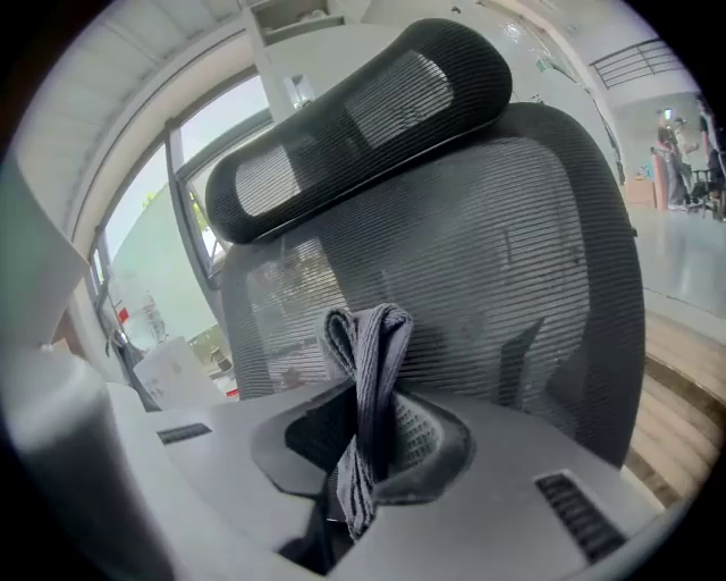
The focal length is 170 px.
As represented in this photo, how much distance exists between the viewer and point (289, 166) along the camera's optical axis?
6.80 inches

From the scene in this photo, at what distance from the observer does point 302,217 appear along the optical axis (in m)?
0.20

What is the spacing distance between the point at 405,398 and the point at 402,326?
0.128ft

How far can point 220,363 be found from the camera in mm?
994

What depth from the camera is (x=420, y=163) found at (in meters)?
0.15

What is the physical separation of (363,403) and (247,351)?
0.656 feet

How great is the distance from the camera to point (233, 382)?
0.98 metres

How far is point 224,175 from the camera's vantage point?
0.527 feet

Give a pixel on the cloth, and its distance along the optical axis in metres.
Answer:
[370, 363], 0.088 metres

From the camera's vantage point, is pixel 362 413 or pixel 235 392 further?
pixel 235 392

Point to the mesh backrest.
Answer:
[511, 260]

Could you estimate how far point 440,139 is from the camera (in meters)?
0.13

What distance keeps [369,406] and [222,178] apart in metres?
0.30

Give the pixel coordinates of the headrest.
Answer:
[363, 115]

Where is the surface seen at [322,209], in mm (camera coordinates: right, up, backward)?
(-52, 100, -191)

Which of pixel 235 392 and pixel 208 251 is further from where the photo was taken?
pixel 208 251

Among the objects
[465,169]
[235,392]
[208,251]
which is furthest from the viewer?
[208,251]

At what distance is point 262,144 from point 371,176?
15.2 cm

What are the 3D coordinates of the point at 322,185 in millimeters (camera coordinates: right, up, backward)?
(-50, 123, -176)

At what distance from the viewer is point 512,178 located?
0.11 m
